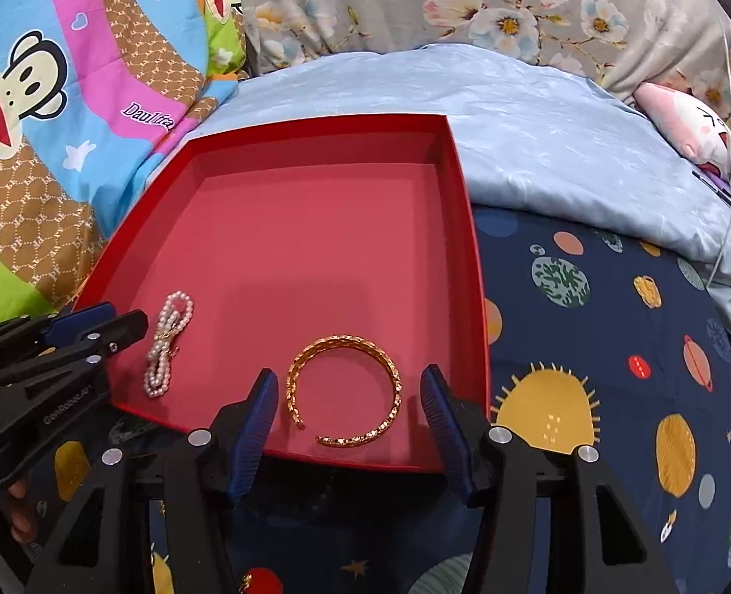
* **nearer to lens (point (351, 443) / point (535, 348)):** Point (351, 443).
* **nearer to lens (point (294, 230) / point (372, 26)):** Point (294, 230).
* **nearer to lens (point (226, 328) / point (268, 180)):** Point (226, 328).
* **point (186, 278) depth estimate:** 20.7 cm.
* **straight-line distance point (268, 180) to point (294, 230):** 7.9 cm.
